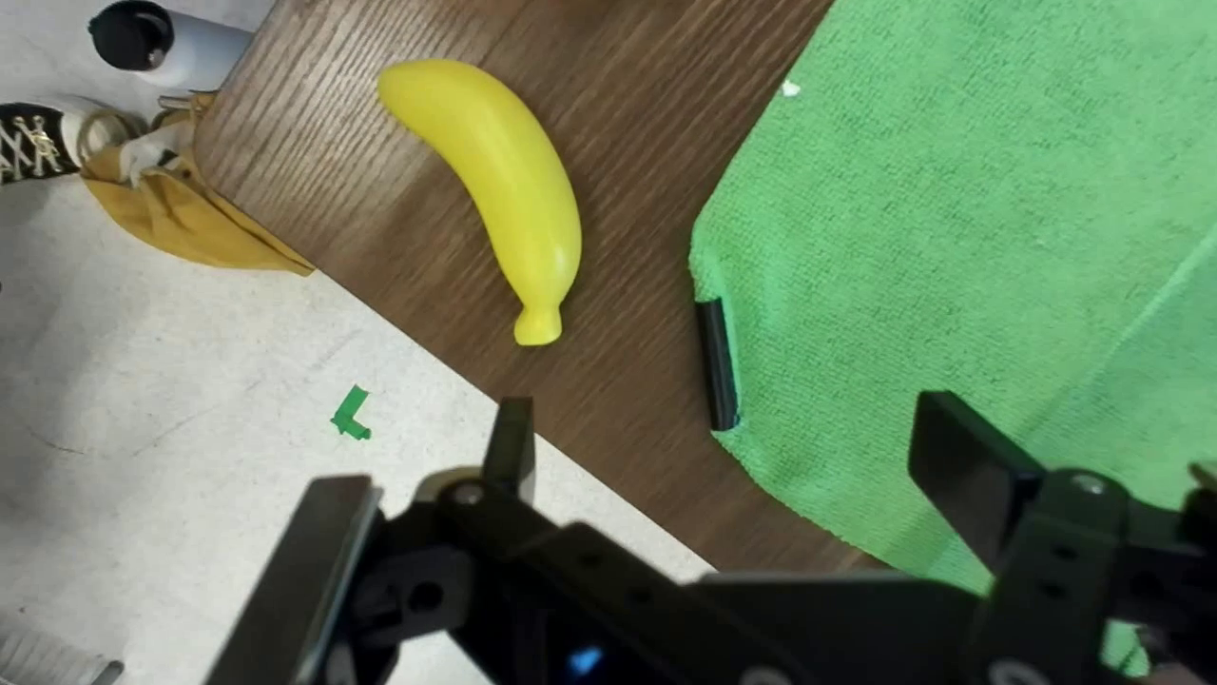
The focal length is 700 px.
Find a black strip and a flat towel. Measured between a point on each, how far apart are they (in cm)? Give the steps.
Black strip: pixel (719, 367), depth ≈ 24.8 cm
Flat towel: pixel (959, 218), depth ≈ 22.9 cm
Difference across the image ≈ 9.1 cm
Depth difference = 24.8 − 22.9 = 1.9 cm
Total distance = √(difference across the image² + depth difference²) = √(9.1² + 1.9²) = 9.3 cm
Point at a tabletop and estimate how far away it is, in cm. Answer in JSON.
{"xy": [638, 285], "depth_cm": 24.6}
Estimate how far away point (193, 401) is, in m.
1.00
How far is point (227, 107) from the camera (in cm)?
22.6
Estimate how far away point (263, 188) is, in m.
0.23
